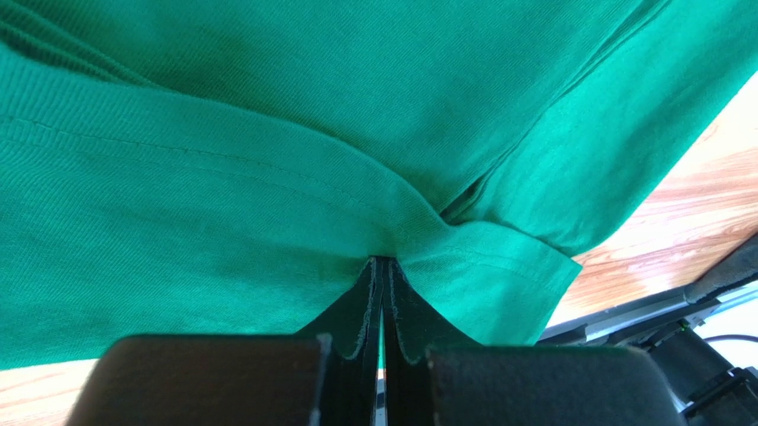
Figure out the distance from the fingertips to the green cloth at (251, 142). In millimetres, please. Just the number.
72

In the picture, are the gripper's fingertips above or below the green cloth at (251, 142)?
below

